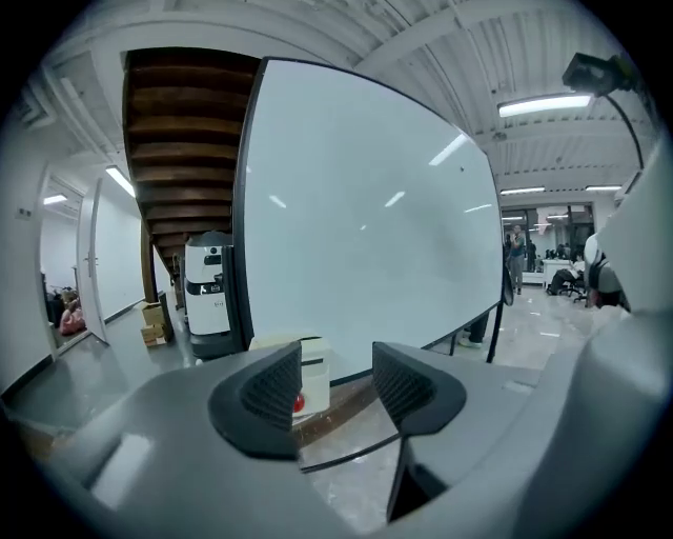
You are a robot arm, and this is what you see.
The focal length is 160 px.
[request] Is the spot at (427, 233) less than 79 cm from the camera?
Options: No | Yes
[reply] Yes
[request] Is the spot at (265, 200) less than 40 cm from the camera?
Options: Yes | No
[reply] Yes
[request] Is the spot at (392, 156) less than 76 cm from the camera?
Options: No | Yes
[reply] Yes
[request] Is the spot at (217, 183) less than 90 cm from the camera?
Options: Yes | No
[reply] No
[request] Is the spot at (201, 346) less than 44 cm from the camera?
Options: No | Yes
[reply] No
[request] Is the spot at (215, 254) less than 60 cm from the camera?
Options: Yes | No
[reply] No
